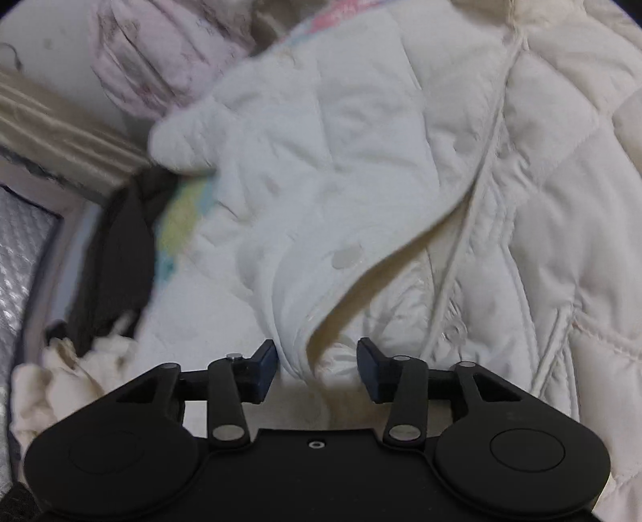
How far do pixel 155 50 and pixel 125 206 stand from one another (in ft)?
1.375

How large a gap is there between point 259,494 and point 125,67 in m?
0.955

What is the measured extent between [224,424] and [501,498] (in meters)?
0.059

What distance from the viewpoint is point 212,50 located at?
52.0cm

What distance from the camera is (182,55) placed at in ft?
1.700

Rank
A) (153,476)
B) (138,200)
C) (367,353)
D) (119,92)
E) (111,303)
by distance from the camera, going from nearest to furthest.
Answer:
(153,476), (367,353), (111,303), (138,200), (119,92)

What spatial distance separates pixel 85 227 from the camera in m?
0.997

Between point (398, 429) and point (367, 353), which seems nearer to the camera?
point (398, 429)

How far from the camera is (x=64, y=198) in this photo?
939 mm

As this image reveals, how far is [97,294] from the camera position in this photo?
0.409 metres

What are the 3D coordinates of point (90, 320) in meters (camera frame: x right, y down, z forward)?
(-0.351, 0.065, 0.372)

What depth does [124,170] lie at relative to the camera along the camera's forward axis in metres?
1.007

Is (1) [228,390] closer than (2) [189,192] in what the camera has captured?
Yes

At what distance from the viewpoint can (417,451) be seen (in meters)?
0.052

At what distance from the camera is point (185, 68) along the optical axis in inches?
21.16

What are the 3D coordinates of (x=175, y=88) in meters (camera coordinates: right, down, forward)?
(-0.336, -0.459, 0.562)

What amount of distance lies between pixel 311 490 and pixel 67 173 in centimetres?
131.4

